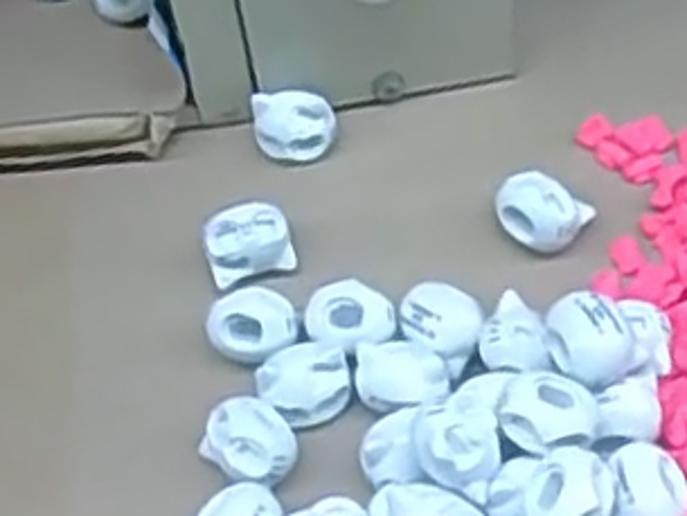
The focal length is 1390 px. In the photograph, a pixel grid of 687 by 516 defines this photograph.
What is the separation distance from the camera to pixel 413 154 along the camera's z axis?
0.443 meters

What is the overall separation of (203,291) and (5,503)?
86 millimetres

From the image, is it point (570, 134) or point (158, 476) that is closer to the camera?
point (158, 476)

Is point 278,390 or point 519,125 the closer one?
point 278,390

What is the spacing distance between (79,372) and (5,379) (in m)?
0.022

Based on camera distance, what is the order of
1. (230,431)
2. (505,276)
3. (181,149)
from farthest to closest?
(181,149) > (505,276) > (230,431)

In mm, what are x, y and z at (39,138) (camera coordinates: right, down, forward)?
(-98, -39, 453)

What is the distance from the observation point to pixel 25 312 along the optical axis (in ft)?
1.392

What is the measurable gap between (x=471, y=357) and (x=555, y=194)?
59 mm

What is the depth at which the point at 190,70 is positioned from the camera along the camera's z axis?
1.463 feet

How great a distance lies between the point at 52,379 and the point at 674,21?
238mm

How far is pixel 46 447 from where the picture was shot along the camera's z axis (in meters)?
0.392

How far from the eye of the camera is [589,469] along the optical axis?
0.330 meters

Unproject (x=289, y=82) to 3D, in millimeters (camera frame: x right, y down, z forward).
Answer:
(-17, -57, 448)

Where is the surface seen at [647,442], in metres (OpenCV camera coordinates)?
(0.079, 0.048, 0.358)

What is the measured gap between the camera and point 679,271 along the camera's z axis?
0.400 meters

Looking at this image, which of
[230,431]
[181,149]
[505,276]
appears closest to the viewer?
[230,431]

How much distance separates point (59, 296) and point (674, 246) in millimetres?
186

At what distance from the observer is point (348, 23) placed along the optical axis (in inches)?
17.36

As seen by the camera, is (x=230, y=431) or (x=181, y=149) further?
(x=181, y=149)

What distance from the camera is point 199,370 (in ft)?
1.325

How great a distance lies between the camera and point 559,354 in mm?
366
